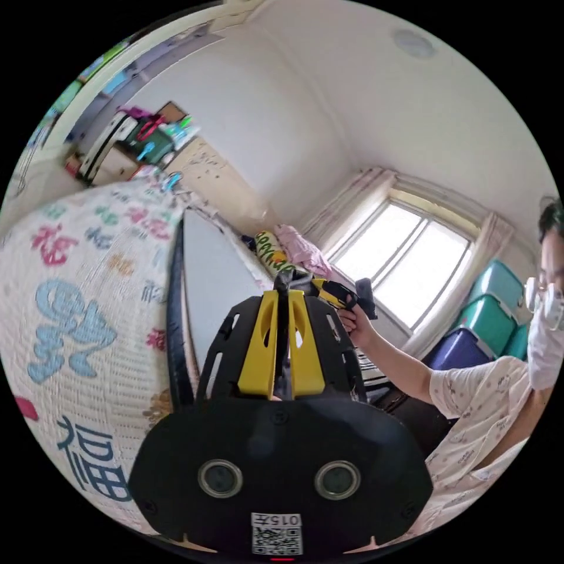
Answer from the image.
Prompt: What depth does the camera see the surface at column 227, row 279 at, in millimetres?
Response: 700 mm

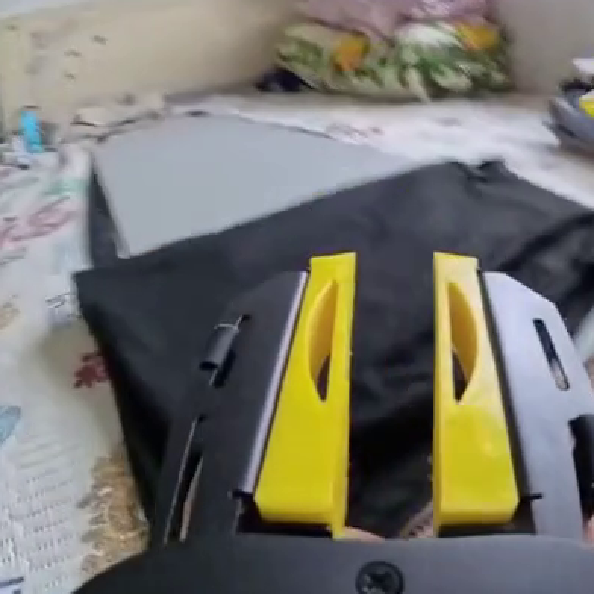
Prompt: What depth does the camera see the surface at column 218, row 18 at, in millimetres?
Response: 2079 mm

